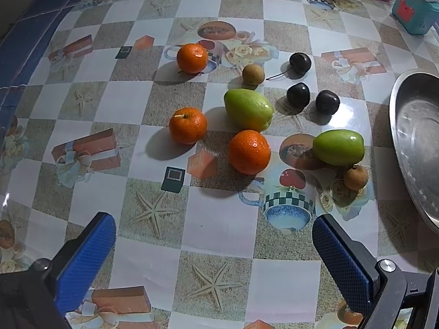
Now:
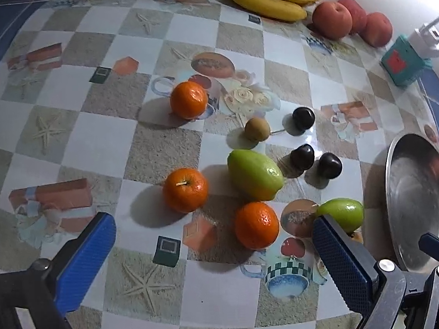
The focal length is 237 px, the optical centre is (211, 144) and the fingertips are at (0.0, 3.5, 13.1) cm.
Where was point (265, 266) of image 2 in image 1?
[263, 195]
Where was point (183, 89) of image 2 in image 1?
[185, 49]
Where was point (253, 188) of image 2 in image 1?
[244, 118]
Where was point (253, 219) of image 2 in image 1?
[241, 141]
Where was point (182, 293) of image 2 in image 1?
[184, 218]
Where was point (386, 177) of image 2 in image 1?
[390, 111]
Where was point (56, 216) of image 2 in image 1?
[87, 160]
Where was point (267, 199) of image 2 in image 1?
[260, 128]
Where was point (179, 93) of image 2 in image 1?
[182, 52]
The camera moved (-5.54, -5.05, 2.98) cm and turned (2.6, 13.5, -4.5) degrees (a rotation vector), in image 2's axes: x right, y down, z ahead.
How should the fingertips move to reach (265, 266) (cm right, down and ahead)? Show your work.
Same point in image 1: (263, 195)
Lens distortion: too large to triangulate
Estimated depth: about 19.1 cm
Right of the camera: about 4.9 cm
Down from the camera: about 11.1 cm
Offset = (right, down, depth) - fingertips = (4.9, 11.1, 19.1) - (0.0, 3.5, 13.1) = (4.9, 7.6, 6.0) cm
Between the fingers? no
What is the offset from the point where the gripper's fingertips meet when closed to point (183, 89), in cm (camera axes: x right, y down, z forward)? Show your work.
Same point in image 1: (185, 49)
Lens distortion: small
Without the rotation = (185, 49) rotated by (-2.6, -13.5, 4.5) degrees = (135, 53)
Shift in x = 135 - 183 = -48 px
Pixels from centre = 135 - 211 = -76 px
Depth = (focal length * move right - pixels from centre * move ahead) / shift = (237 * (-5.54) - (-76) * 2.98) / (-48) = (-1312.98 - (-226.48)) / (-48) = -1086.5 / (-48) = 22.6 cm
Right of the camera = (x - centre x) * depth / focal length = (183 - 211) * 22.6 / 237 = -2.7 cm
Down from the camera = (y - centre y) * depth / focal length = (89 - 144) * 22.6 / 237 = -5.2 cm
Offset = (right, down, depth) - fingertips = (-2.7, -5.2, 22.6) - (0.0, 3.5, 13.1) = (-2.7, -8.7, 9.5) cm
Between the fingers? no
